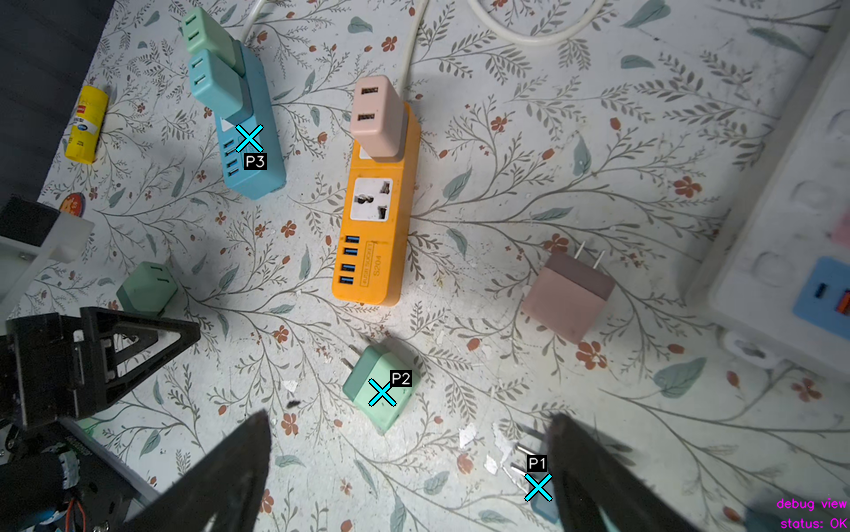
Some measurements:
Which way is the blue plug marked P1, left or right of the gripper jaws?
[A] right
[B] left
[A]
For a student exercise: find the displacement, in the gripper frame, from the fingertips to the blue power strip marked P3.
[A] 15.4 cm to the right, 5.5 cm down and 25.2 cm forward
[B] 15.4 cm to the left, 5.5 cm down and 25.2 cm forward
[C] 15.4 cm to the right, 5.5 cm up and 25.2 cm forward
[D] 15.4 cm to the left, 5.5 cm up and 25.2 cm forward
[D]
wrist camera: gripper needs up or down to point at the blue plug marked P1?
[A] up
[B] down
[B]
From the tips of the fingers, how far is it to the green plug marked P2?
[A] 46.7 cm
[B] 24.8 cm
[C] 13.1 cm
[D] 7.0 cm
[C]
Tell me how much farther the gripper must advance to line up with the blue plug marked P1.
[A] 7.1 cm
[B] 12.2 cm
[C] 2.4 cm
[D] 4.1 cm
[D]
